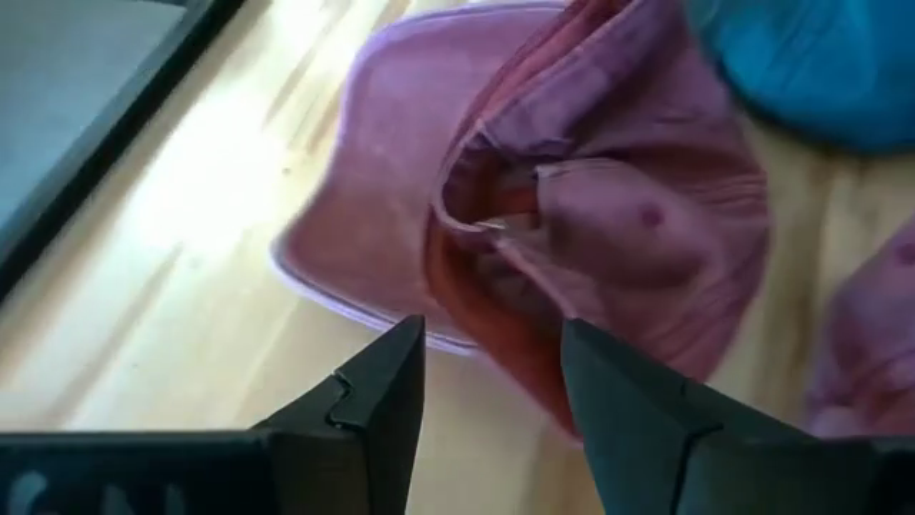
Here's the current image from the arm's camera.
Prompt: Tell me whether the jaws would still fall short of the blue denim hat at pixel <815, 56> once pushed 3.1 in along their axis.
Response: yes

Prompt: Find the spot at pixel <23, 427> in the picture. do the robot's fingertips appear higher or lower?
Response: higher

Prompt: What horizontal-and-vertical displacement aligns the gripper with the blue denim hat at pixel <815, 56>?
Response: right by 6.1 in, up by 2.9 in

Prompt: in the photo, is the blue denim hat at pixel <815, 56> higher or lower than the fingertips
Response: higher

